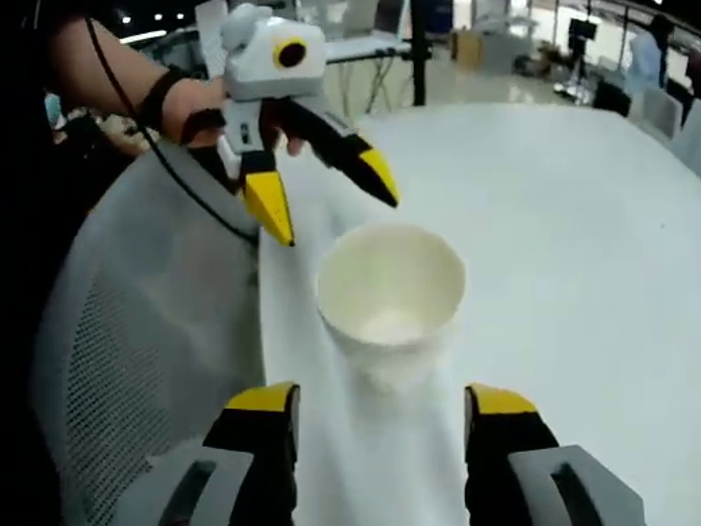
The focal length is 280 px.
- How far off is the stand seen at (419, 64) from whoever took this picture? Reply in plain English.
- The depth is 0.601 meters.
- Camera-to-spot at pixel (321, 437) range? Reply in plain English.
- Around 0.179 meters.
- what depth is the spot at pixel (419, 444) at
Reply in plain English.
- 0.166 meters from the camera.
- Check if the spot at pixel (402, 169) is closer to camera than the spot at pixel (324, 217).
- nope
